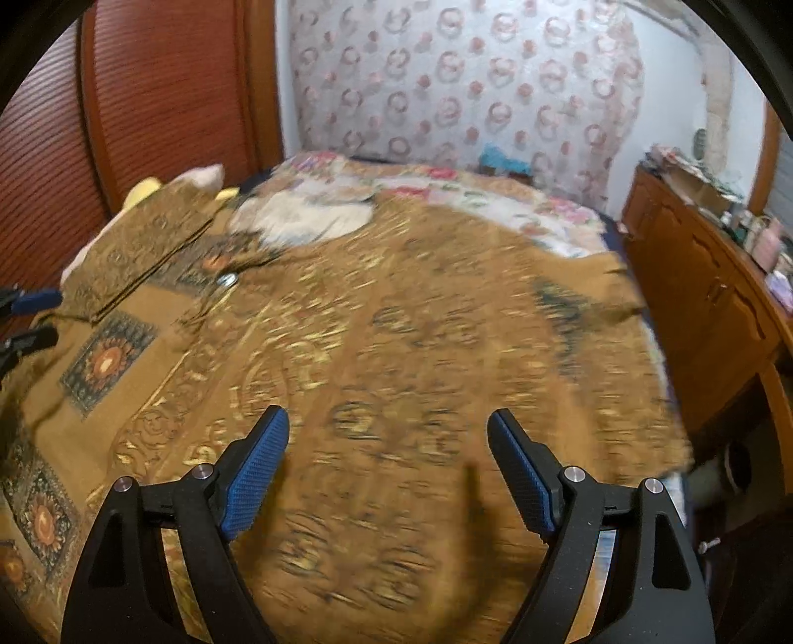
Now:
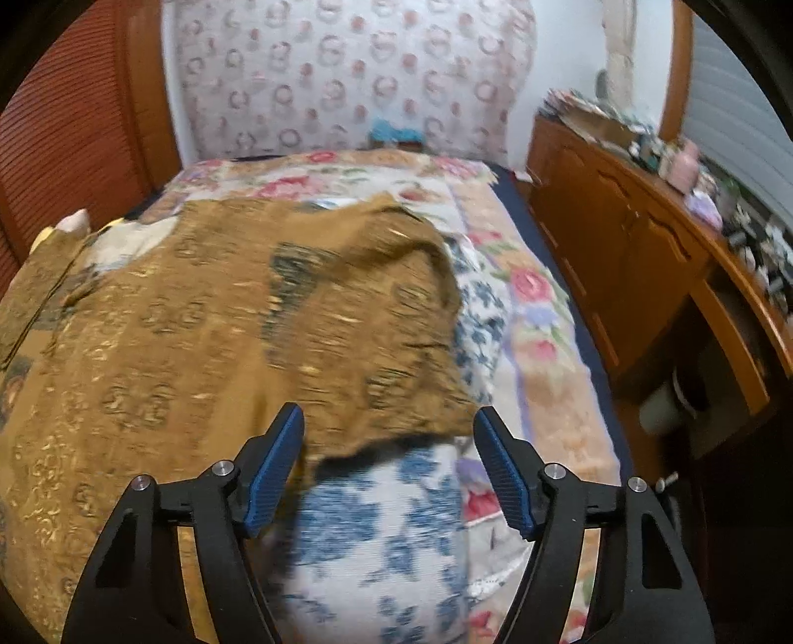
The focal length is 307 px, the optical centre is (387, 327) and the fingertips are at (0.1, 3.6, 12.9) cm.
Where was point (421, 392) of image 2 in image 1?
[672, 439]
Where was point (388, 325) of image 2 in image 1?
[641, 380]
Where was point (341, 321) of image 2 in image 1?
[611, 371]
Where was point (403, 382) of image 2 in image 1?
[664, 430]
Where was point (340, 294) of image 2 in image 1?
[601, 344]
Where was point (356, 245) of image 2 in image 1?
[611, 302]
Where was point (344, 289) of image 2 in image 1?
[602, 340]
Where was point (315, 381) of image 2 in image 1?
[617, 423]
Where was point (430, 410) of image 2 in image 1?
[676, 452]
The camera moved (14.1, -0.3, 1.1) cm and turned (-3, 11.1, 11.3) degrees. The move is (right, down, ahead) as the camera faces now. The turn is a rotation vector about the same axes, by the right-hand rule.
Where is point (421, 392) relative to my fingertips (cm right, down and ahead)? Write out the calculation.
Same point in image 1: (672, 439)
Lens distortion: too large to triangulate
Depth by eye ~ 13.9 cm
Right of the camera = (x - centre x) * depth / focal length = (421 - 387) * 13.9 / 307 = 1.5 cm
Down from the camera = (y - centre y) * depth / focal length = (392 - 327) * 13.9 / 307 = 2.9 cm
From the fingertips = (right, down, depth) - fingertips = (1.5, 2.9, 13.9) - (0.1, 3.6, 12.9) = (1.4, -0.7, 1.0) cm
Is that point where the fingertips would close? maybe
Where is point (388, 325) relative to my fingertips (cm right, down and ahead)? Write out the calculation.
Same point in image 1: (641, 380)
Lens distortion: too large to triangulate
Depth by eye ~ 16.6 cm
Right of the camera = (x - centre x) * depth / focal length = (388 - 387) * 16.6 / 307 = 0.1 cm
Down from the camera = (y - centre y) * depth / focal length = (325 - 327) * 16.6 / 307 = -0.1 cm
From the fingertips = (right, down, depth) - fingertips = (0.1, -0.1, 16.6) - (0.1, 3.6, 12.9) = (0.0, -3.7, 3.7) cm
Is that point where the fingertips would close? no
